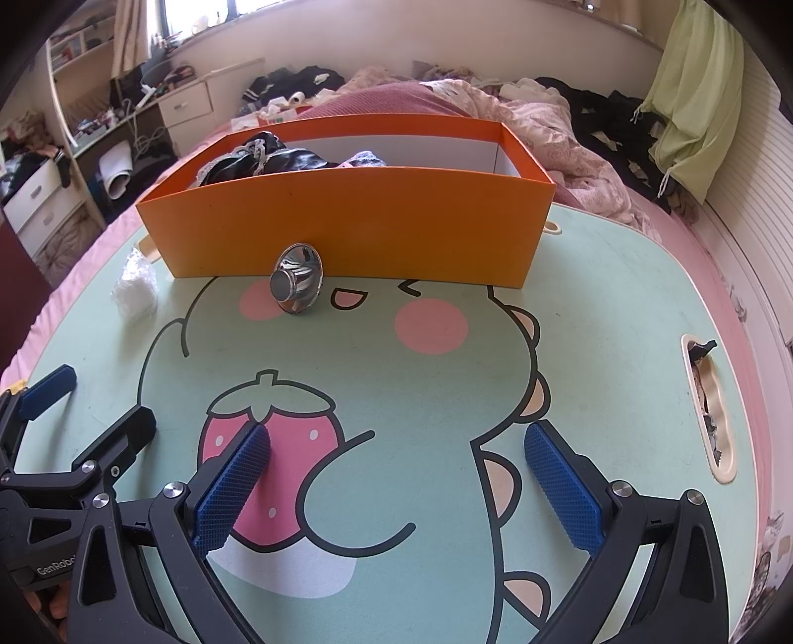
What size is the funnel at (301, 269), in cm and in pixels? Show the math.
True size ≈ 3.8 cm
Endpoints: (283, 310), (312, 246)
Size in the image = sqrt((312 - 283)^2 + (310 - 246)^2) = 70 px
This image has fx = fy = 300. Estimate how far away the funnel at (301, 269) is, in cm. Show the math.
Distance from the camera = focal length * true size / size in the image = 300 * 3.8 / 70 = 16.3 cm
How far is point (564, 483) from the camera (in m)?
0.078
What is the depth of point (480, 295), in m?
0.170
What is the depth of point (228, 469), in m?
0.079
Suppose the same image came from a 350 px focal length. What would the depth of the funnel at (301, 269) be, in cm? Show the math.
Distance from the camera = focal length * true size / size in the image = 350 * 3.8 / 70 = 19.0 cm
